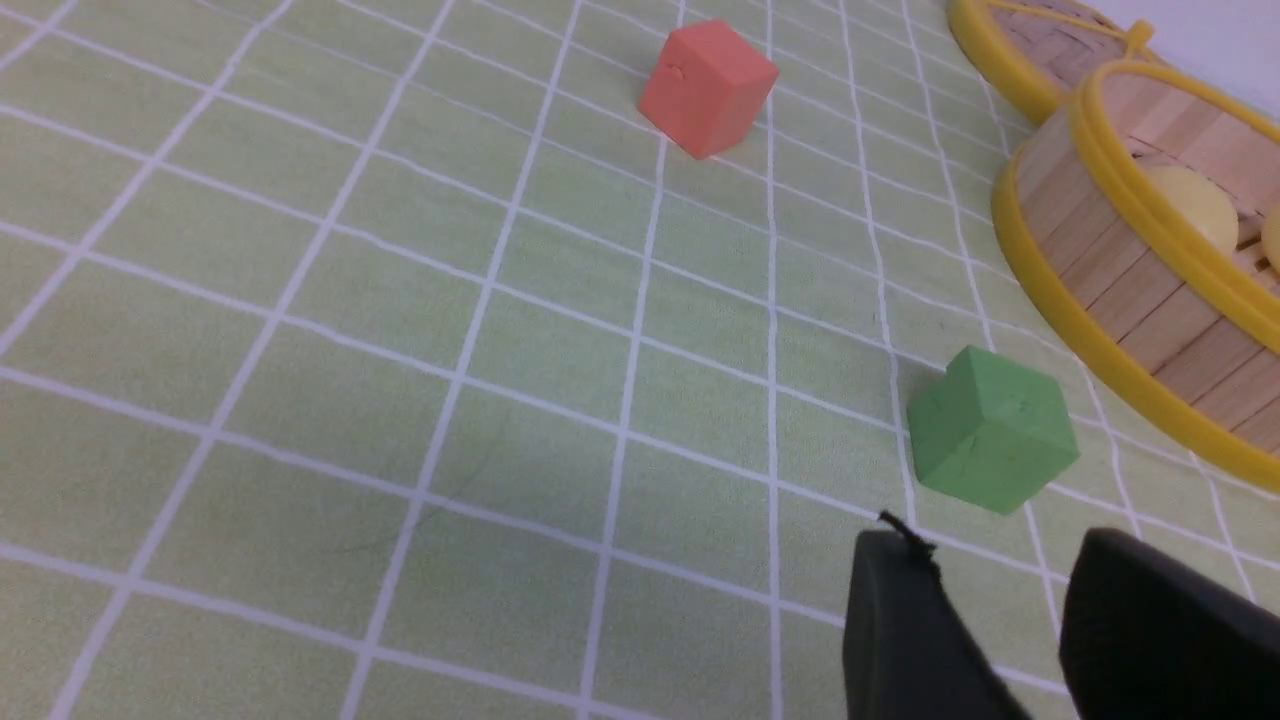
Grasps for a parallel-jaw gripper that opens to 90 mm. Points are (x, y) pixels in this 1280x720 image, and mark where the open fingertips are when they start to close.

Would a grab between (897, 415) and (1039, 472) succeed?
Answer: Yes

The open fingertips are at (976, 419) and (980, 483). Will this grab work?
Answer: No

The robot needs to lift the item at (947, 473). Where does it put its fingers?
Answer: [[930, 353], [1005, 547]]

